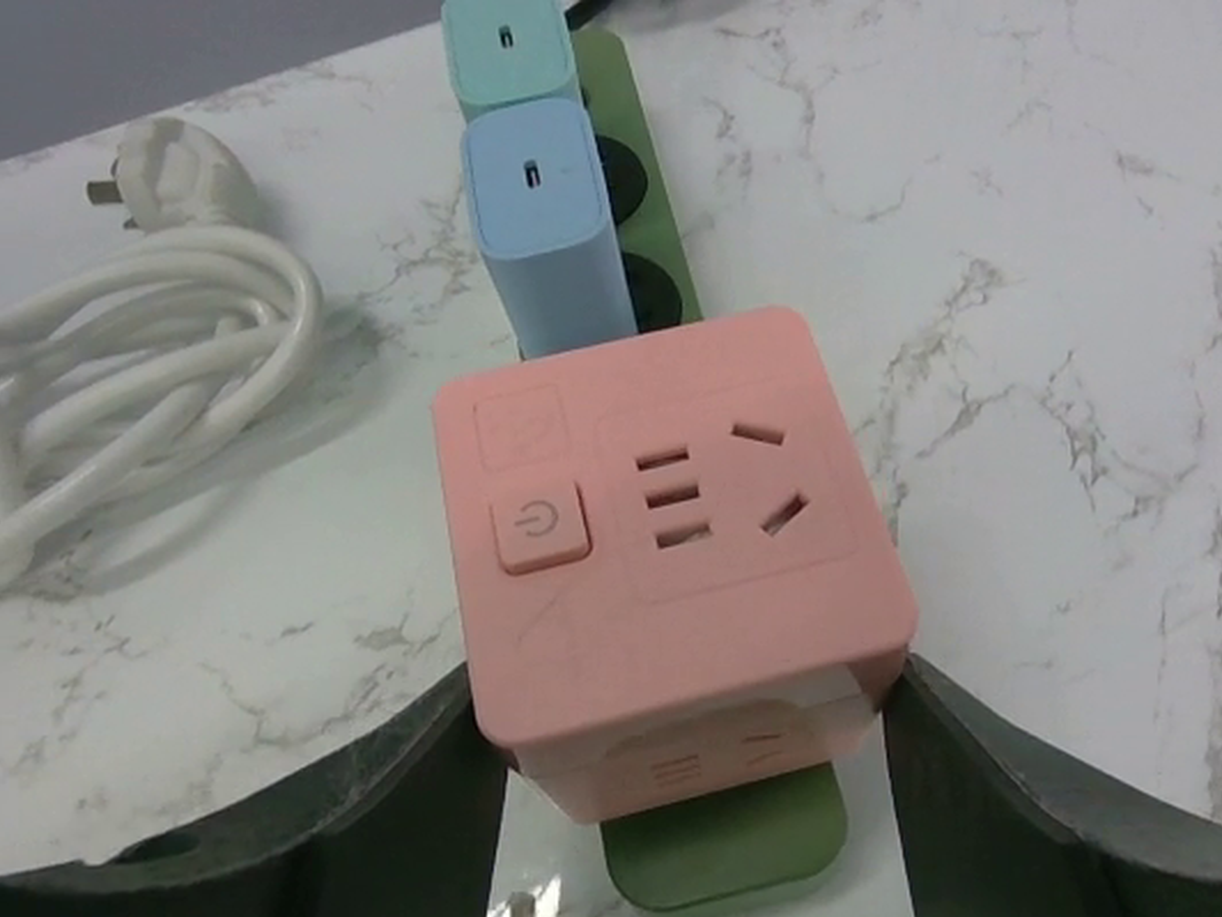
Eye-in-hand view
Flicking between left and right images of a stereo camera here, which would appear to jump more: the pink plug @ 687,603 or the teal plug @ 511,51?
the pink plug

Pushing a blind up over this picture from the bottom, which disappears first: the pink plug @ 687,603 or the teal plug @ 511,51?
the pink plug

